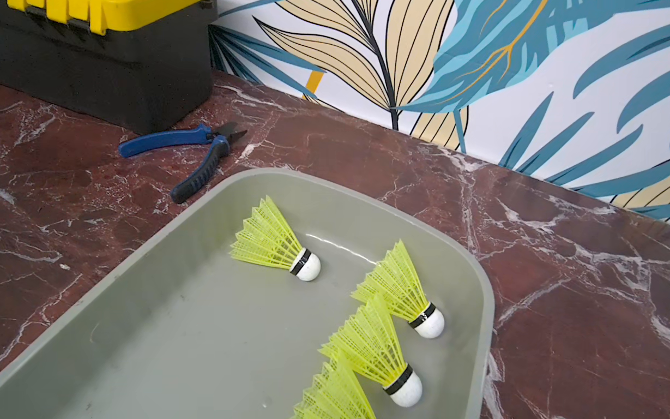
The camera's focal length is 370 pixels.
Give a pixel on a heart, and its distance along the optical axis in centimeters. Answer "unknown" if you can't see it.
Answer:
unknown
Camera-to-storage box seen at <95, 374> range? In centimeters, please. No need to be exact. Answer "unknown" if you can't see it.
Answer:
25
